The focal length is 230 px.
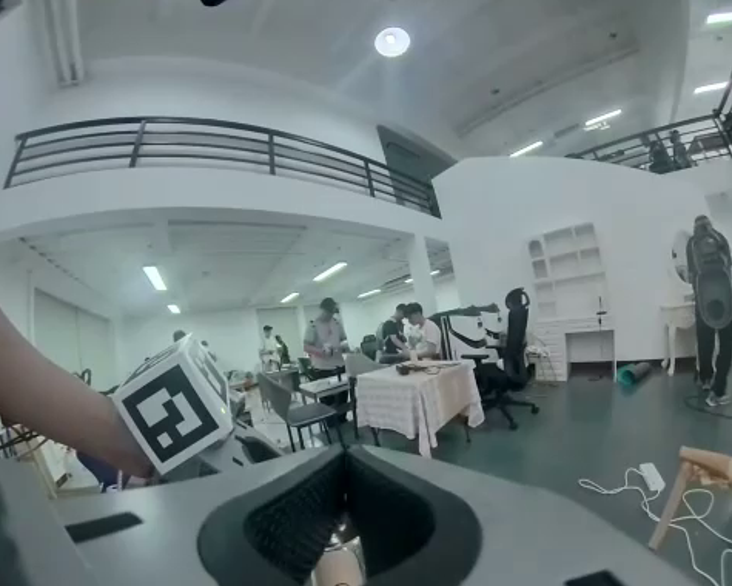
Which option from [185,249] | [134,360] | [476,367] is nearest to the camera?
[476,367]

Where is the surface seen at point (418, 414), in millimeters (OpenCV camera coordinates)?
(345, 757, 1340)

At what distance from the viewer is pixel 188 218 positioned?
2.210 m

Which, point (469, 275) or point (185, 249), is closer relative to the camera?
point (185, 249)

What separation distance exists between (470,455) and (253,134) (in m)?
4.431

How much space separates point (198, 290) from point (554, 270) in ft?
22.447

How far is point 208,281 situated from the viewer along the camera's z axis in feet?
14.130

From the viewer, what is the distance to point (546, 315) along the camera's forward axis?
10.202ft

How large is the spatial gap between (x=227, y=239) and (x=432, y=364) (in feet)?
10.834

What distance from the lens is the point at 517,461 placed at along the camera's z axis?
1.315 metres

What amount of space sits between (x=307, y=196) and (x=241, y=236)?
1.247 meters

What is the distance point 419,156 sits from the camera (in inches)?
273.72

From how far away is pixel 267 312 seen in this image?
6.678 m

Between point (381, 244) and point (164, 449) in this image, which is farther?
point (381, 244)

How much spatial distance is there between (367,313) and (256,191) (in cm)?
551.4

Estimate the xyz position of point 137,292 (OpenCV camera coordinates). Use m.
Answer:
(-4.774, -0.190, 3.640)

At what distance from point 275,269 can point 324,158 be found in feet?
7.898

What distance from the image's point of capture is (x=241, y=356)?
6.053 m

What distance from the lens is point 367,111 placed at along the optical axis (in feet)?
14.341

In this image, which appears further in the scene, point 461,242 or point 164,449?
point 461,242

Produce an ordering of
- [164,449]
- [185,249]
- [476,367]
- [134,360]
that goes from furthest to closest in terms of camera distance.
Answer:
[134,360]
[185,249]
[476,367]
[164,449]

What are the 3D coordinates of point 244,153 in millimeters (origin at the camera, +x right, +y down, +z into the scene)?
(-1539, -1882, 2647)

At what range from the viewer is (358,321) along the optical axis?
7330mm
